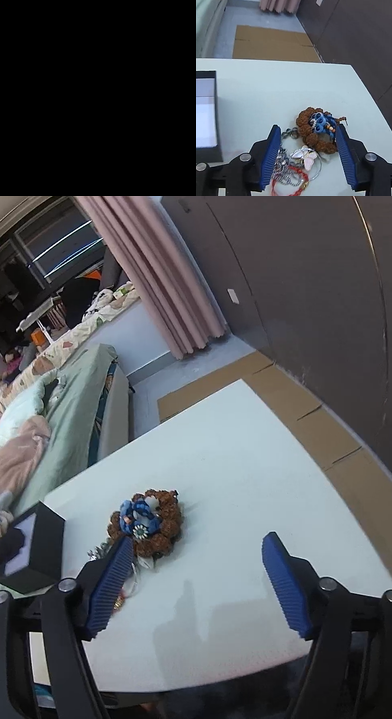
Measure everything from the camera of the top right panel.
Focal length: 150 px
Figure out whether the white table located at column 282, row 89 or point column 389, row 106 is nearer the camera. the white table located at column 282, row 89
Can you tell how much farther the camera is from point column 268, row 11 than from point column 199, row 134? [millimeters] 1362mm
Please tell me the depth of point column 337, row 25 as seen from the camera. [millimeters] 1005mm
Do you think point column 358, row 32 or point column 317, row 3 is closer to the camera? point column 358, row 32
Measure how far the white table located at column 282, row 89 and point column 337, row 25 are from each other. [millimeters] 928mm
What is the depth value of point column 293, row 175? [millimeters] 206mm
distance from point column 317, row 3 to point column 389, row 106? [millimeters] 1109mm
